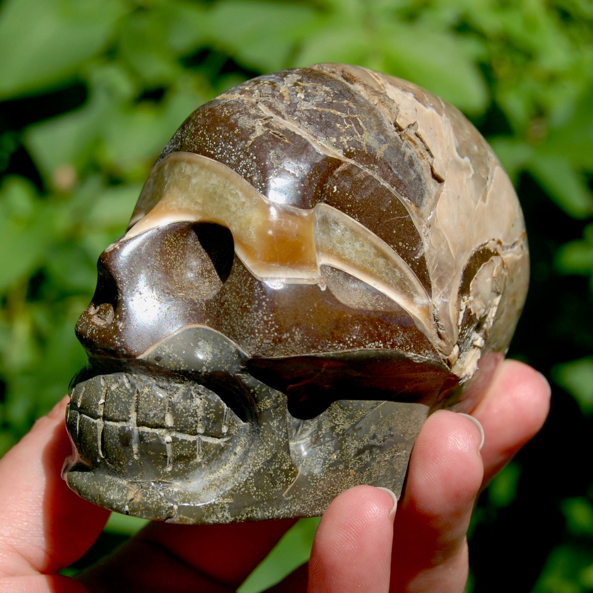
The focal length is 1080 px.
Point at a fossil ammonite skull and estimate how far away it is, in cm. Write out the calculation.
Pixel: (295, 299)
Edges: (103, 505), (462, 117)
Size in the image = √((462 − 103)² + (505 − 117)²) = 529 px
Real size ≈ 10.2 cm
Depth = focal length × real size / size in the image = 1080 × 10.2 / 529 = 20.8 cm
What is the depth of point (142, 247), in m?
0.21
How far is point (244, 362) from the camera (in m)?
0.20
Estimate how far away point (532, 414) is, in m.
0.26
